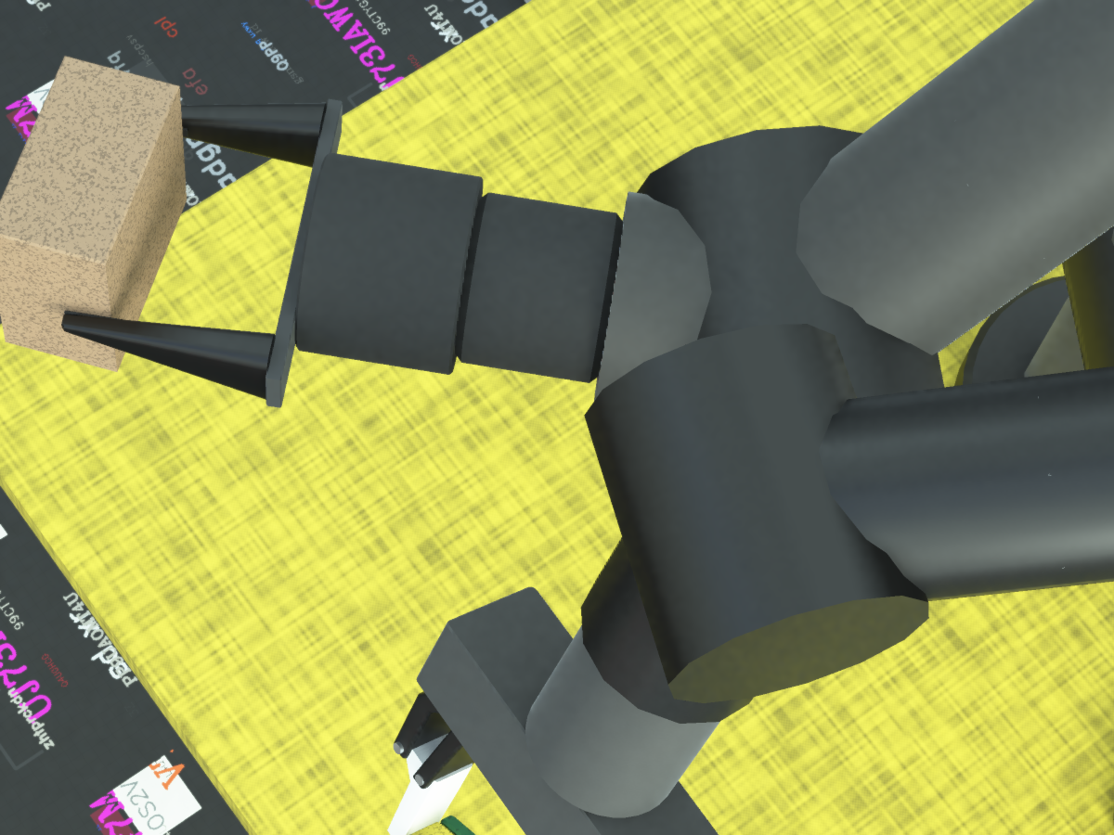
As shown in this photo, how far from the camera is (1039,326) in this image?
4.633 ft

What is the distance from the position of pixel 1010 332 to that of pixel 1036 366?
0.041m

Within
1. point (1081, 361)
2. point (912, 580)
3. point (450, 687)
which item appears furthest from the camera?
point (1081, 361)

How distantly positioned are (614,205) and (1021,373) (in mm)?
230

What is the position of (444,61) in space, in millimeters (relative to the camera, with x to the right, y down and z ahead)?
(-60, -190, 1485)

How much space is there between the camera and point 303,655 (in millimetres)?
1354

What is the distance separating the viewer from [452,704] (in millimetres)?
989

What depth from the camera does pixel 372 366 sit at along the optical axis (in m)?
1.415

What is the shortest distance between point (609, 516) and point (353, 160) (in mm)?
377

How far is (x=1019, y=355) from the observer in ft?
4.610

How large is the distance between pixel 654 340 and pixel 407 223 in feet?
0.336

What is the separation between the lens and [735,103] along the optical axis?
148.8 centimetres

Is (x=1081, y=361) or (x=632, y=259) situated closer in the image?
(x=632, y=259)

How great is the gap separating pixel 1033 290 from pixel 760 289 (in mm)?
427

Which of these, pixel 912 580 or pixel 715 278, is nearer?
pixel 912 580

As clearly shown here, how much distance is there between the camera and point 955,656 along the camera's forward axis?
1379mm

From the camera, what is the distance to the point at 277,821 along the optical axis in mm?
1322

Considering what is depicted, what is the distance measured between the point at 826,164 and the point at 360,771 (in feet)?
1.435

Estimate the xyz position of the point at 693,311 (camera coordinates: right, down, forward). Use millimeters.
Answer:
(51, -40, 1036)

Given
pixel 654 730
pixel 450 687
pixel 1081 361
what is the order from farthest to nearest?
pixel 1081 361 → pixel 450 687 → pixel 654 730

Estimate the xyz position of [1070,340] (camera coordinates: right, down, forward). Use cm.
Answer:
(24.1, -3.6, 131.0)

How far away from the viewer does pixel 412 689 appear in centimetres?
135.2
